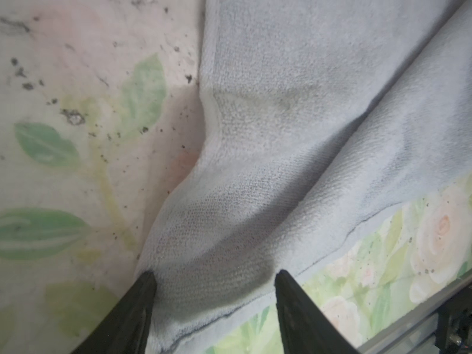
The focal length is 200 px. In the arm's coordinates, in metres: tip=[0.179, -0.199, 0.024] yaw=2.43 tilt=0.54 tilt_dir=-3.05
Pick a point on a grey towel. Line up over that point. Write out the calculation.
Grey towel: at (353, 95)
Spot straight below the gripper: (207, 274)
Offset right in the image ≈ 0.090 m
Offset up in the image ≈ 0.091 m
Image right, in the arm's axes = (cos(yaw), sin(yaw)) = (cos(2.43), sin(2.43)) = (-0.757, 0.653)
Image up, in the arm's axes = (-sin(yaw), cos(yaw)) = (-0.653, -0.757)
Move = offset right * image right + offset up * image up = 0.090 * (-0.757, 0.653) + 0.091 * (-0.653, -0.757) = (-0.128, -0.010) m
Goal = tip + move = (0.179, -0.199) + (-0.128, -0.010) = (0.051, -0.209) m
Length of the move = sqrt((-0.128)^2 + (-0.010)^2) = 0.128 m
Lined up to begin with (within 0.02 m)? 0.128 >= 0.02, so no
